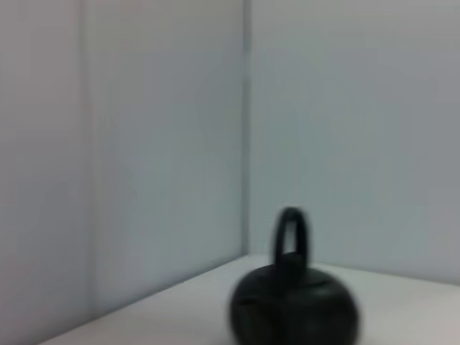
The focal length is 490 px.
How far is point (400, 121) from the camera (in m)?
0.771
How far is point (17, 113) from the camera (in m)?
0.490
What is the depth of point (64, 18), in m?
0.528
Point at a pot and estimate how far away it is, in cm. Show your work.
Pixel: (295, 316)
Edge pixels: (234, 334), (332, 276)
Size in pixels = √((332 - 234)² + (334 - 276)²) = 114 px
True size ≈ 11.2 cm
Depth = focal length · true size / size in pixels = 490 · 11.2 / 114 = 48.1 cm
